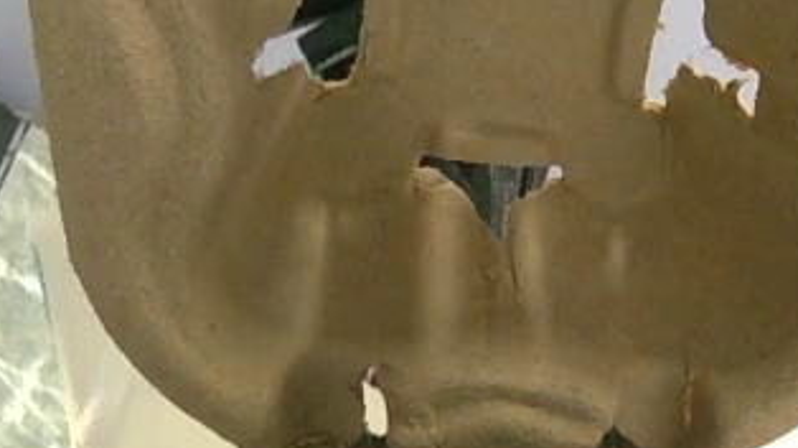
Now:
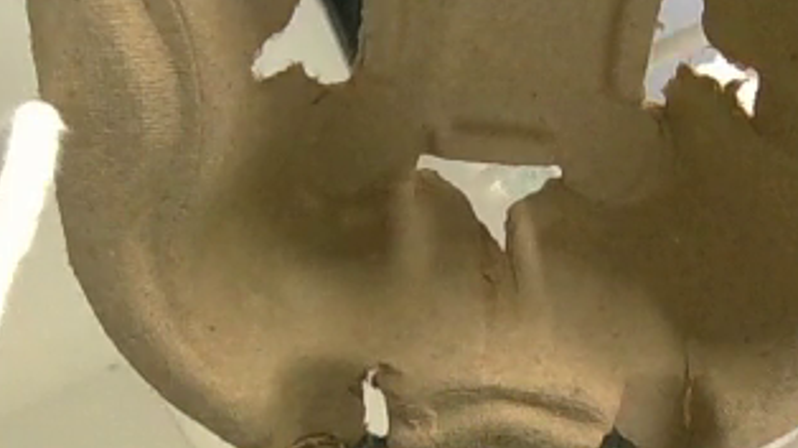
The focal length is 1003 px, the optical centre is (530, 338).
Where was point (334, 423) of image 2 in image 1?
moved
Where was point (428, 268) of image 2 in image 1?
moved
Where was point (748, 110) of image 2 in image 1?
moved
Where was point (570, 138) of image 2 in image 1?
moved
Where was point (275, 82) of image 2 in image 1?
moved
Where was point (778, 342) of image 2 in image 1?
moved
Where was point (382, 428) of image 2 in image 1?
moved
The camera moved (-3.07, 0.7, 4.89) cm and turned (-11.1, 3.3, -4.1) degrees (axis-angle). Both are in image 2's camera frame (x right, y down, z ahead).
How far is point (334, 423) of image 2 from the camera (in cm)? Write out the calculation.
Same point in image 1: it moved, so can't triangulate
Depth ≈ 13.7 cm
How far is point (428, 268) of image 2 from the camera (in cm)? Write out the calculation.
Same point in image 1: it moved, so can't triangulate
Depth ≈ 14.0 cm
